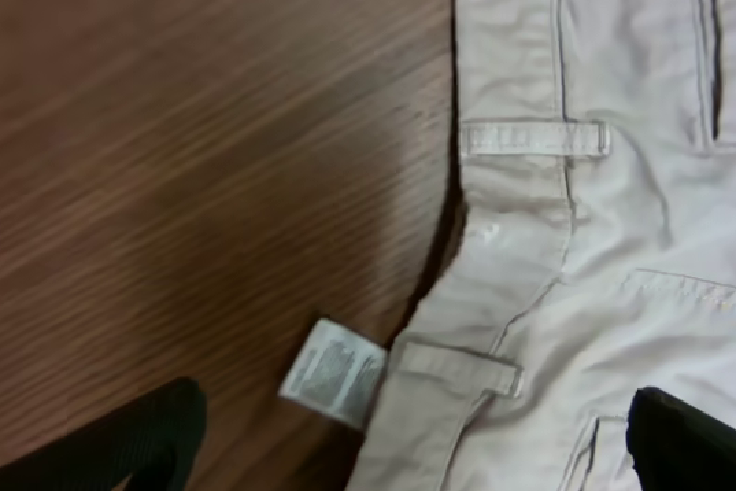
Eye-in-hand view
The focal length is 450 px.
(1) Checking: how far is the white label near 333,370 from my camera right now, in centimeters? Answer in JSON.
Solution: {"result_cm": 19.2}
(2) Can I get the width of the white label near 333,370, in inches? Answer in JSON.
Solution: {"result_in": 1.4}
